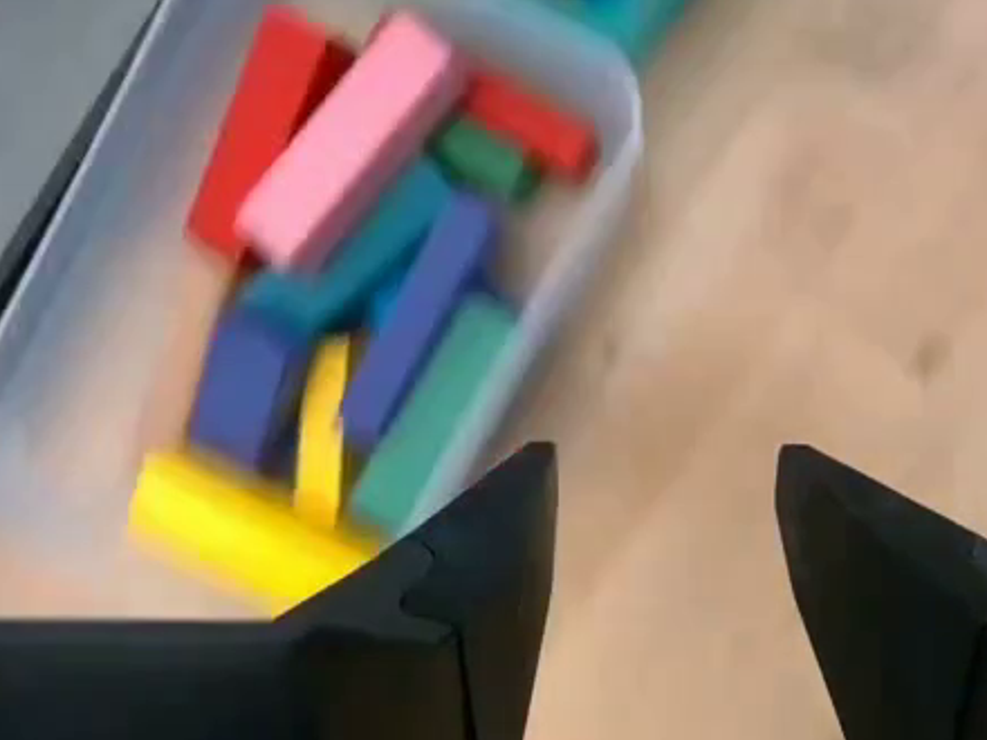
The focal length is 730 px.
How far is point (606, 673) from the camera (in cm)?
23.4
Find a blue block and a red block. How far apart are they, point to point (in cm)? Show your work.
Blue block: at (456, 250), depth ≈ 19.8 cm
Red block: at (297, 61), depth ≈ 20.4 cm
Difference in the image plane ≈ 7.2 cm
Depth difference = 20.4 − 19.8 = 0.6 cm
Distance = √(difference in the image plane² + depth difference²) = √(7.2² + 0.6²) = 7.2 cm
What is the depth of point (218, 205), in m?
0.214
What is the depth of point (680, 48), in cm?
23.1
